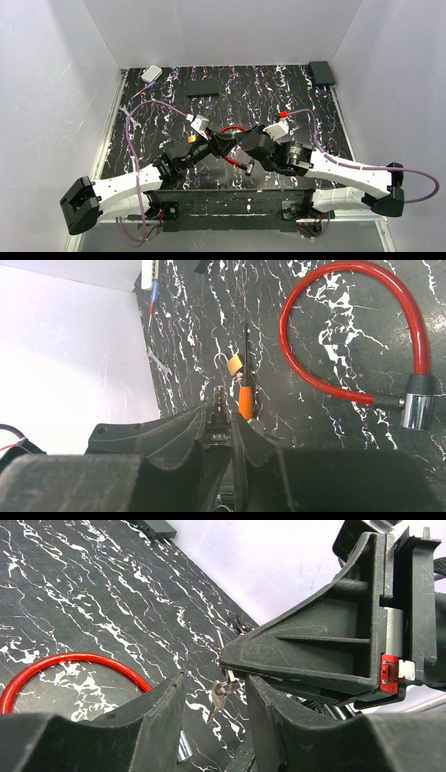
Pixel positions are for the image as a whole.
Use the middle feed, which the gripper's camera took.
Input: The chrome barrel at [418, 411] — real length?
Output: About 3.8 cm
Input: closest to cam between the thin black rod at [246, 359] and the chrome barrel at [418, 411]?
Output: The chrome barrel
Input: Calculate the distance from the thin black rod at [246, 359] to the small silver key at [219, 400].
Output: About 30.1 cm
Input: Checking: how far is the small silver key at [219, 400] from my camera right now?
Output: About 14.9 cm
